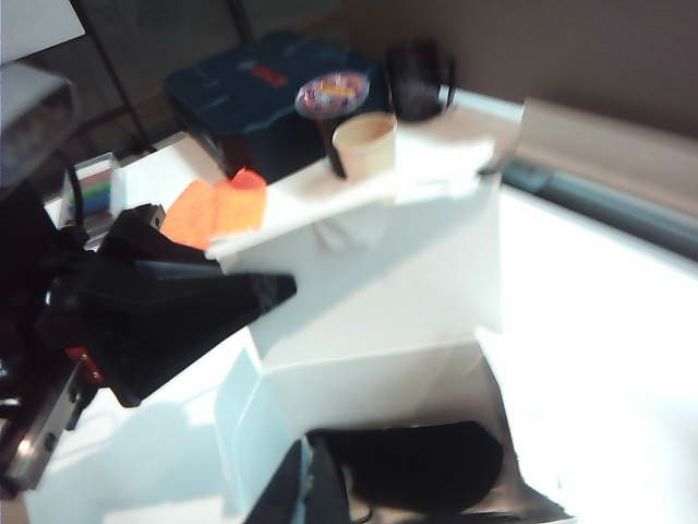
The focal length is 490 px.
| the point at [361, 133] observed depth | 60.9 cm |
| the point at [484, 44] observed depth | 67.6 cm |
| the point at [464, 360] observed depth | 25.3 cm |
